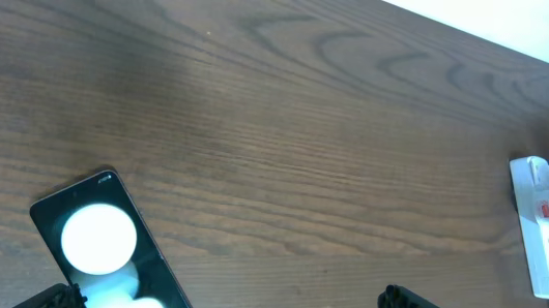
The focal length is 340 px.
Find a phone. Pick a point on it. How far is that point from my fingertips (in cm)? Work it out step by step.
Where the fingertips would meet: pixel (227, 305), depth ≈ 9.5 cm
Phone: pixel (86, 217), depth ≈ 26.3 cm
Ahead = object depth - fingertip depth = 26.3 - 9.5 = 16.8 cm
Right of the fingertips ≈ -11.2 cm
Down from the fingertips ≈ -0.9 cm
Straight-line distance = √(ahead² + right² + down²) = √(16.8² + (-11.2)² + (-0.9)²) = 20.2 cm
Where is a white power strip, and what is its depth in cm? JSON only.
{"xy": [532, 177], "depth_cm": 48.4}
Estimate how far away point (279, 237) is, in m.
0.335
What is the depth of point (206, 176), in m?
0.317
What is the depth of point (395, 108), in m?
0.438
